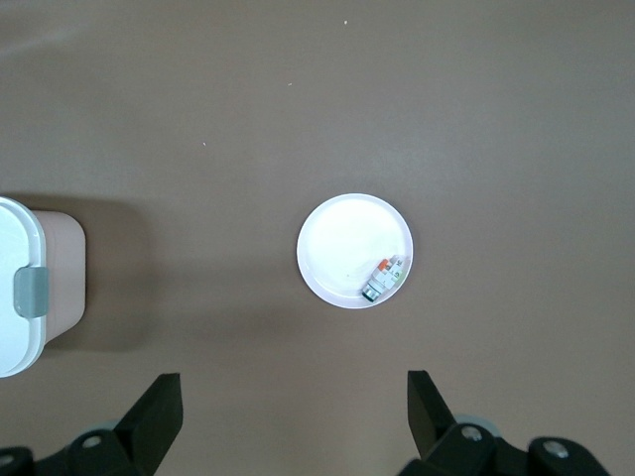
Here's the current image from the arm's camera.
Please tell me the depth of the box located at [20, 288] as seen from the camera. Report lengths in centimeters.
Around 48.6 cm

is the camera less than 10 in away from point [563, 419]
No

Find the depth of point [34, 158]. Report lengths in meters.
Around 0.629 m

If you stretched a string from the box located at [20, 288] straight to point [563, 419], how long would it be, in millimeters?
Around 846 mm

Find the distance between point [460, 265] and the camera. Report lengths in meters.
Around 0.626 m

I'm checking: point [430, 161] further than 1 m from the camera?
No

